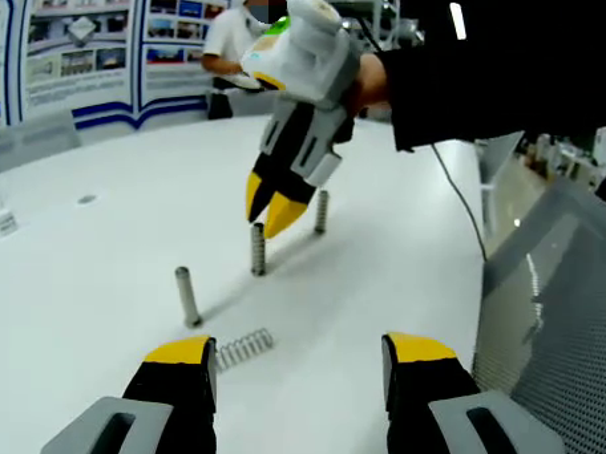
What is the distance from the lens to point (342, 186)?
548 mm

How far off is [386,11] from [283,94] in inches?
101.79

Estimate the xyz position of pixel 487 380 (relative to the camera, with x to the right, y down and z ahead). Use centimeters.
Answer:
(17.2, 14.7, 19.3)

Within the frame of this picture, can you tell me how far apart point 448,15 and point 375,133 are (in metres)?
3.968

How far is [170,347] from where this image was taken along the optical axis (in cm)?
8.9

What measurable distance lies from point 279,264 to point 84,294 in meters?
0.220

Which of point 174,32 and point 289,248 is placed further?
point 174,32

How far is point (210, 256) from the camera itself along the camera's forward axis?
1.019 ft

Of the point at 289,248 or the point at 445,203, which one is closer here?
the point at 289,248

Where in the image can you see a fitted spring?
(257, 252)

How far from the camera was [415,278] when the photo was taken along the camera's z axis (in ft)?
0.995

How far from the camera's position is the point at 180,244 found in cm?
32.5

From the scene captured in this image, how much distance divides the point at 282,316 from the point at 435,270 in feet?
0.645

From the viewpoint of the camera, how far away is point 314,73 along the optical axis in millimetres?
173

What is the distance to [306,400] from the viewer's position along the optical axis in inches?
6.76

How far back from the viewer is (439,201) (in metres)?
0.525

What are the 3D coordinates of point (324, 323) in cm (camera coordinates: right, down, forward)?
(2.0, 8.6, 24.0)

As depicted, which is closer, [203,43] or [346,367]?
[346,367]
